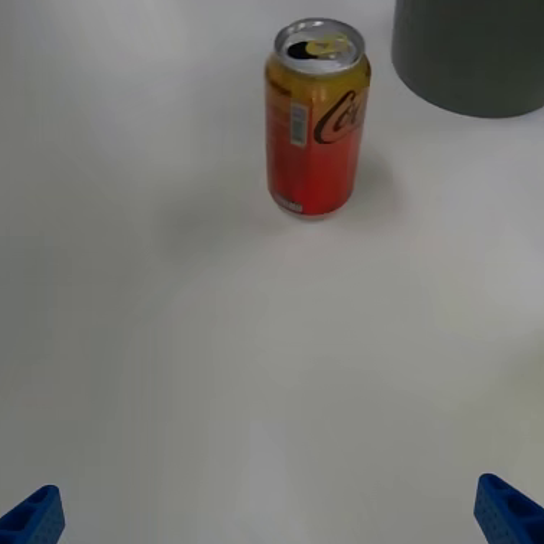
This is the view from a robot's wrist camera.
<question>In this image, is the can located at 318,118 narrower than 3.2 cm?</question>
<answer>No</answer>
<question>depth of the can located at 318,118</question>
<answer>340 mm</answer>
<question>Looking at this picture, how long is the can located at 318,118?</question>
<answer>128 mm</answer>
